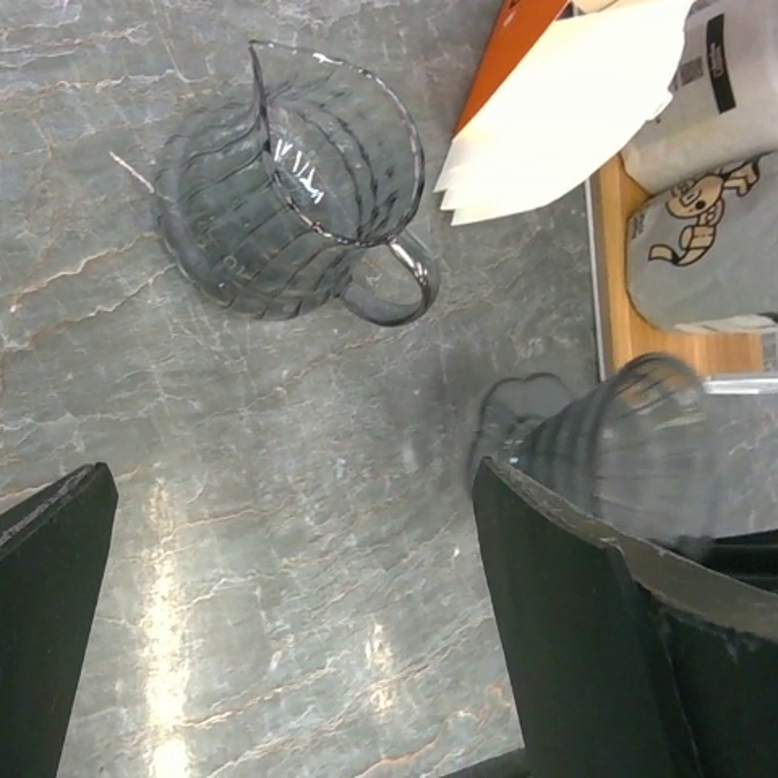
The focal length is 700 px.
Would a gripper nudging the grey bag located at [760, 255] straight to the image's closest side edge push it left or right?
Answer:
right
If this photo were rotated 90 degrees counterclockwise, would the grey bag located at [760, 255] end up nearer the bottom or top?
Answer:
top
